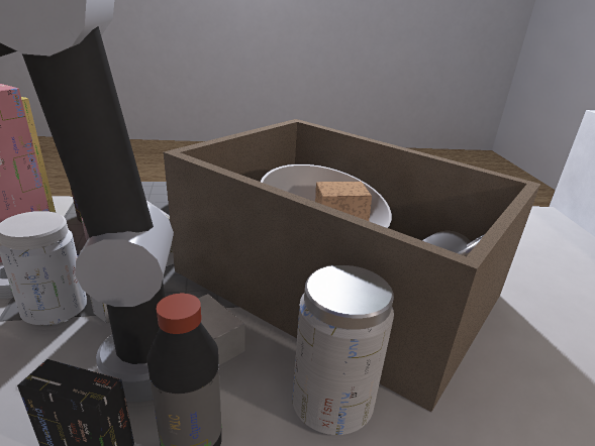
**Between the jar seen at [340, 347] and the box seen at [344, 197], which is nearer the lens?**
jar

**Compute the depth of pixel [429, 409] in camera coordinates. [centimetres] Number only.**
41.7

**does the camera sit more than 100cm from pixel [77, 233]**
No.

